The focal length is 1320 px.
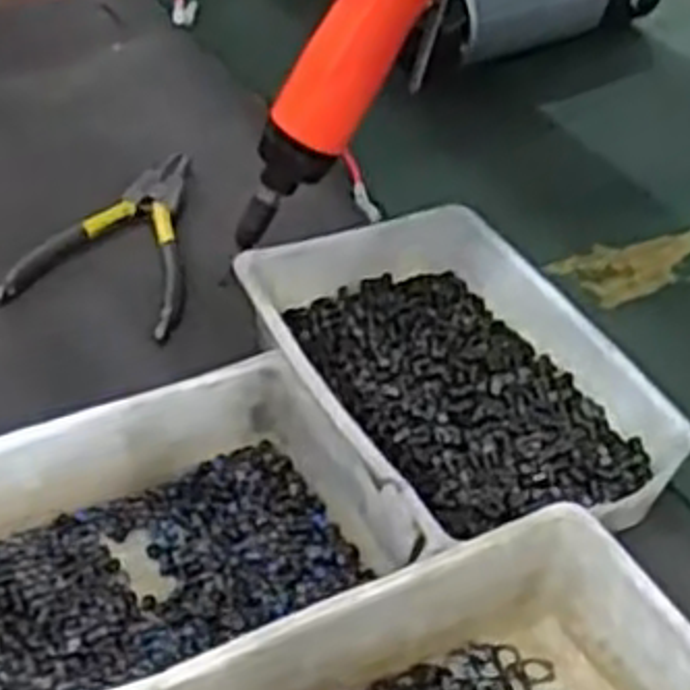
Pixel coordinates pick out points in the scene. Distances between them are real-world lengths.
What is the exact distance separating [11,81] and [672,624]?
0.60 m

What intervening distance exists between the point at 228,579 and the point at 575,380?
0.661ft

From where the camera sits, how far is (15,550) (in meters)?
0.56

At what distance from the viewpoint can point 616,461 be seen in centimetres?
61.3

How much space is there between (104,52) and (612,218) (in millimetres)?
368

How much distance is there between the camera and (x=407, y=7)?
0.65 m

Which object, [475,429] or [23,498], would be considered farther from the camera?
[475,429]

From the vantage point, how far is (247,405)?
0.61 m

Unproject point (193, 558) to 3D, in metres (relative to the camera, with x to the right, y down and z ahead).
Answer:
(-0.066, 0.094, 0.574)

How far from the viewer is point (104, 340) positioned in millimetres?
694

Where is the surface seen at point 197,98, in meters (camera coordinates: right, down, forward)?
(-0.101, -0.167, 0.903)

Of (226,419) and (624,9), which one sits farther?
(624,9)

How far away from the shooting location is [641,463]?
607 mm

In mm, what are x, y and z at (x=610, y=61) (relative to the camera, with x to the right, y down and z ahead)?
(193, -207, 994)

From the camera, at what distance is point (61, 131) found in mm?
869

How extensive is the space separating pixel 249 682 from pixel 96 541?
0.386 ft

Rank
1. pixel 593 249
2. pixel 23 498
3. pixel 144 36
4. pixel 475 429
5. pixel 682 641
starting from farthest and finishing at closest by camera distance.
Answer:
pixel 144 36 > pixel 593 249 > pixel 475 429 > pixel 23 498 > pixel 682 641

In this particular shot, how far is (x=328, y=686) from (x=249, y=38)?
0.65 meters

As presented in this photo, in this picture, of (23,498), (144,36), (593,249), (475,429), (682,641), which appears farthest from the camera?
(144,36)

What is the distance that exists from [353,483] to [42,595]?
14.3 cm

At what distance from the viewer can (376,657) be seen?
20.59 inches

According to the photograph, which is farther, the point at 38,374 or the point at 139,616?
the point at 38,374

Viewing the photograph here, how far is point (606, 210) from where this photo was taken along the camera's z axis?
2.762 feet
